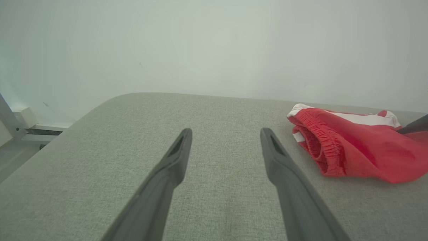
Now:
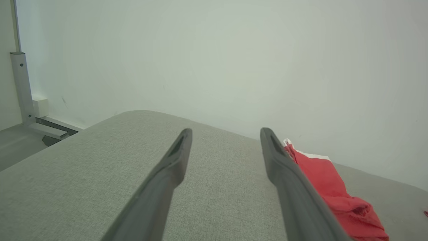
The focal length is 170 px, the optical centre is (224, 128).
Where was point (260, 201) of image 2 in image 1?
hidden
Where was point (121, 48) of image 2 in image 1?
[81, 28]
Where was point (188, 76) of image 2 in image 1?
[166, 43]
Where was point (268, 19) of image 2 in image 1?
out of view
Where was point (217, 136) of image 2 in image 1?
[212, 105]
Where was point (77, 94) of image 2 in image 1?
[55, 94]
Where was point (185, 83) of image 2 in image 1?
[164, 53]
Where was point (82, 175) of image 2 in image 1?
[63, 186]
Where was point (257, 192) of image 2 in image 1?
hidden
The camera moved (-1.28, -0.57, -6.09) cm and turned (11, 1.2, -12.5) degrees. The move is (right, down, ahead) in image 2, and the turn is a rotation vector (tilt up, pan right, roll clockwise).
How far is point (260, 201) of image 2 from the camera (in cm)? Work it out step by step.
Same point in image 1: hidden, so can't triangulate
Depth by eye ≈ 28.4 cm
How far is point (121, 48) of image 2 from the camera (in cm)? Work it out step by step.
Same point in image 1: (81, 28)
Lens distortion: too large to triangulate
Depth by eye ≈ 65.9 cm
